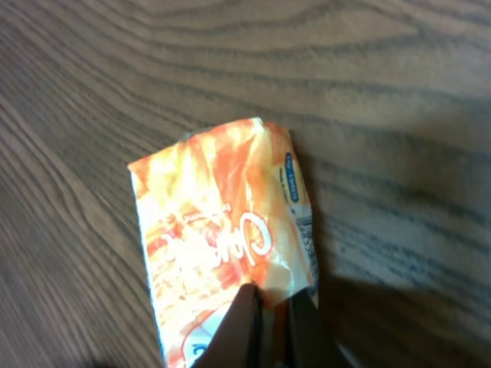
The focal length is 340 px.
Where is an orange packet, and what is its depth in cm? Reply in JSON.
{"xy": [225, 208], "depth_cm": 9.3}
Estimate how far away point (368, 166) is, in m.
0.104
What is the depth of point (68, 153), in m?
0.173
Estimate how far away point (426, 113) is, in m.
0.099
